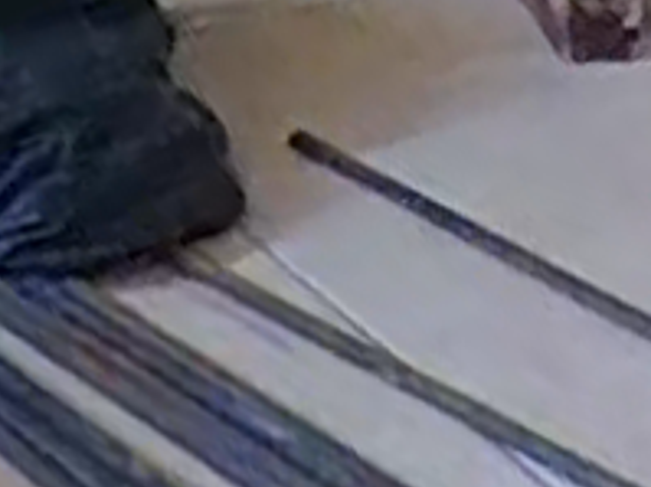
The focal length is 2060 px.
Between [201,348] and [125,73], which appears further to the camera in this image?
[125,73]

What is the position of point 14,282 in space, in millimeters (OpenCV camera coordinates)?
(-105, 13, 719)

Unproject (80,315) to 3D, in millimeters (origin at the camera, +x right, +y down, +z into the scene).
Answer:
(-82, 24, 712)

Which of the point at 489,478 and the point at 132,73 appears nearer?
the point at 489,478

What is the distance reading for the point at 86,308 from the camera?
71.4 cm

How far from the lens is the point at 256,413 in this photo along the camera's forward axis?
0.67m

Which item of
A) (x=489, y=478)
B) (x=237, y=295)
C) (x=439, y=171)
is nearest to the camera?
(x=489, y=478)

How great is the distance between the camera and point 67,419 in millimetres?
661

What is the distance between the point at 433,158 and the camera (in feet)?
2.77

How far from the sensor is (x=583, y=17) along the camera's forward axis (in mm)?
899

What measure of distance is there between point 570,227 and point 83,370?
208 millimetres

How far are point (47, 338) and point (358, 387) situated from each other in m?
0.11

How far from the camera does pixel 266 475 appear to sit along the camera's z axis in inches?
25.07

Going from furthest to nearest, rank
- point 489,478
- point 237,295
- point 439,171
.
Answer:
point 439,171 > point 237,295 > point 489,478

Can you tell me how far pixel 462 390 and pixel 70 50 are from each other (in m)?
0.19

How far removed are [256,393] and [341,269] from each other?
7.7 cm

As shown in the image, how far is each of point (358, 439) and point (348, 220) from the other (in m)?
0.13

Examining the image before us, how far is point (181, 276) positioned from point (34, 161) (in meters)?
0.07

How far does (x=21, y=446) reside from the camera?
650mm

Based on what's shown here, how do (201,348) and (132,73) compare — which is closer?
(201,348)

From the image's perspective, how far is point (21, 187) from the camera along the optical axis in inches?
28.56

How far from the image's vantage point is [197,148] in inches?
31.09

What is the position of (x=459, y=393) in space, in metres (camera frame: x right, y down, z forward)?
(0.044, 0.049, 0.678)
